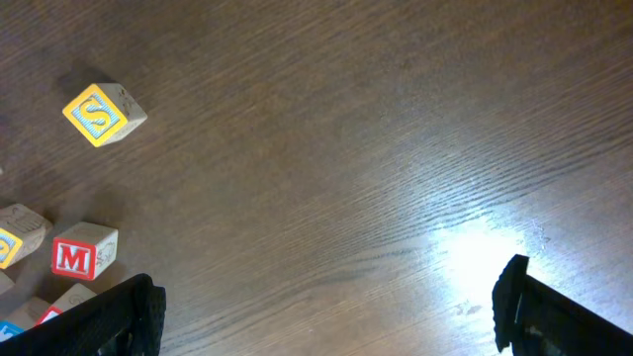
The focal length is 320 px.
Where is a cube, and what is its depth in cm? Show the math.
Position in the image: (104, 113)
Opposite edges: (82, 133), (128, 93)
Span in pixels = √((128 − 82)² + (133 − 93)²) = 61 px
Real span ≈ 4.0 cm
Depth = focal length × real span / span in pixels = 320 × 4.0 / 61 = 21.0 cm
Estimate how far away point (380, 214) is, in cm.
26.8
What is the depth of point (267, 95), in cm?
23.8
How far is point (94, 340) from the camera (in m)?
0.066
